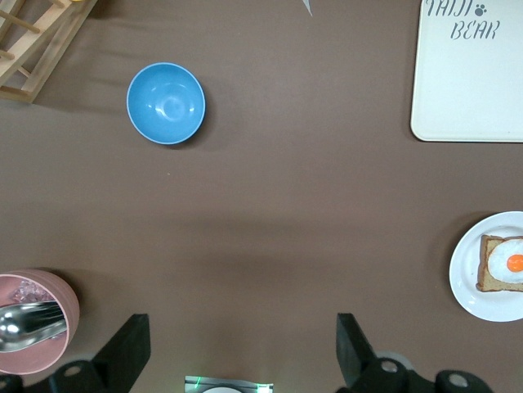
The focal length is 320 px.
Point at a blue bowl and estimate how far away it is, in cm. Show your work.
Pixel: (166, 98)
Edge pixels: (165, 62), (165, 143)
Size in the image = 143 − 62 = 81 px
True size ≈ 13.5 cm
Depth = focal length × true size ÷ size in the image = 320 × 13.5 ÷ 81 = 53.3 cm
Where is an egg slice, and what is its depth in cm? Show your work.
Pixel: (505, 258)
Edge pixels: (505, 241), (505, 282)
Size in the image = 282 − 241 = 41 px
True size ≈ 8.0 cm
Depth = focal length × true size ÷ size in the image = 320 × 8.0 ÷ 41 = 62.4 cm
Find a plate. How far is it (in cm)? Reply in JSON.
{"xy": [502, 306], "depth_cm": 62.5}
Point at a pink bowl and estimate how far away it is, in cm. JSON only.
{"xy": [33, 359], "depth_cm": 61.0}
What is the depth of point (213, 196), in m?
0.617
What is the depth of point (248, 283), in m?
0.647
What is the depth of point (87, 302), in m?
0.660
